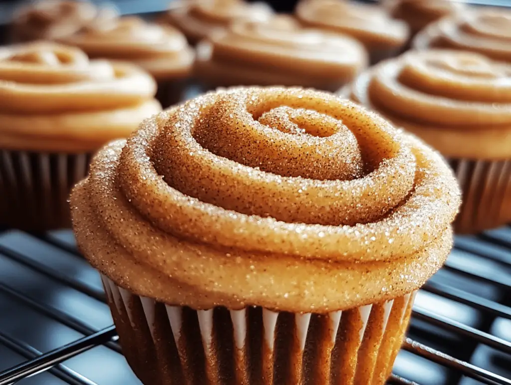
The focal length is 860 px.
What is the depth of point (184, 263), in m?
0.19
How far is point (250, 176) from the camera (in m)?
0.19
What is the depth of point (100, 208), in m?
0.20
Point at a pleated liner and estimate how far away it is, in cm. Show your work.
Location: (258, 342)
Opposite edges: (120, 340), (398, 347)
Apparent size = √((398 − 120)² + (347 − 340)²) = 278 px
Real size ≈ 6.7 cm
Depth = focal length × real size ÷ apparent size = 860 × 6.7 ÷ 278 = 20.7 cm
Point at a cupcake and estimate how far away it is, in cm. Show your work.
Location: (279, 56)
Opposite edges: (197, 55), (366, 58)
Apparent size = √((366 − 197)² + (58 − 55)²) = 169 px
Real size ≈ 7.1 cm
Depth = focal length × real size ÷ apparent size = 860 × 7.1 ÷ 169 = 36.1 cm
